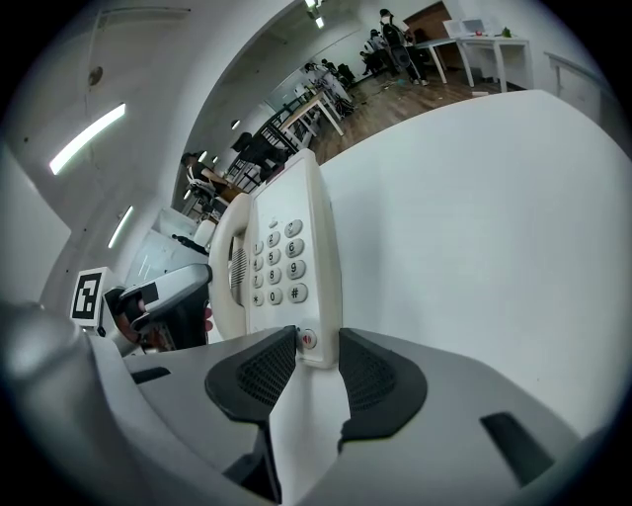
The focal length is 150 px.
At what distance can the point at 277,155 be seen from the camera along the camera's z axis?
79.50 inches

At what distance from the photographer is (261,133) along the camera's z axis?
5.297 feet

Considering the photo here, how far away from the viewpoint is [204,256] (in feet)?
15.61

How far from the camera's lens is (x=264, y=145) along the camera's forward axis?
1794 mm

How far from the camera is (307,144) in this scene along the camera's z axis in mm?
2930

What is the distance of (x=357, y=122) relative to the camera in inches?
80.77

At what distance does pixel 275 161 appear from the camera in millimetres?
2073

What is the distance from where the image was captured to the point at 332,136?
2389mm

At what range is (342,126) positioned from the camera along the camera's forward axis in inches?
93.57
